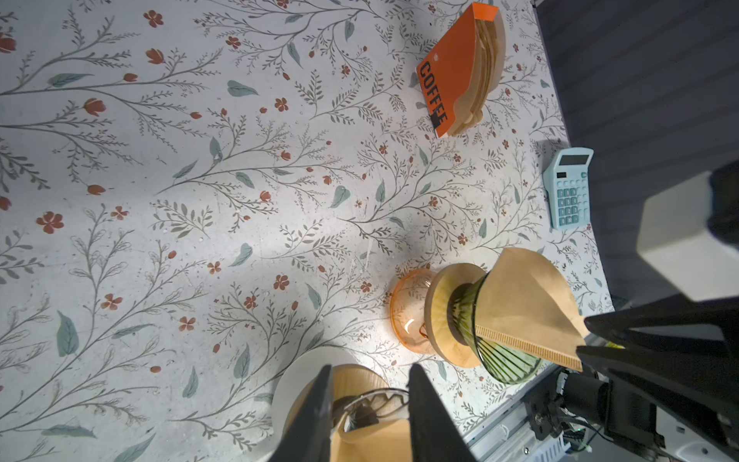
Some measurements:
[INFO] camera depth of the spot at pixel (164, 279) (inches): 9.9
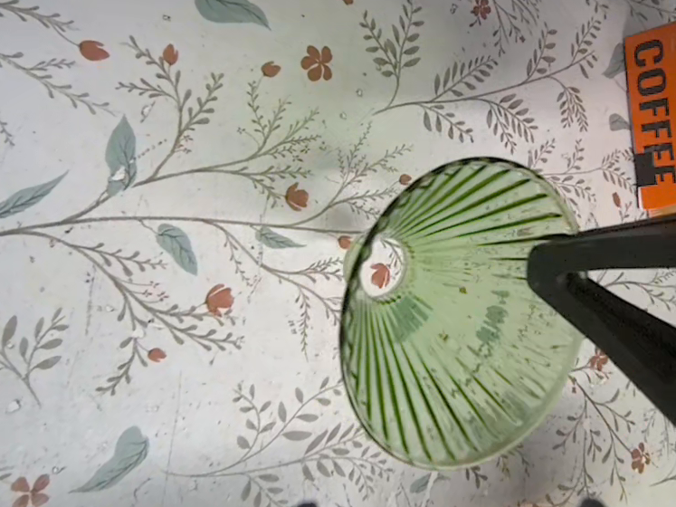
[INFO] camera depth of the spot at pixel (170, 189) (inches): 10.5
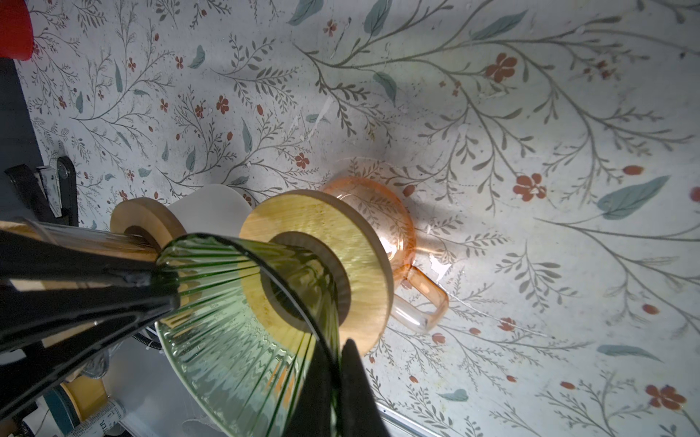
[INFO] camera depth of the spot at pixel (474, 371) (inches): 8.6
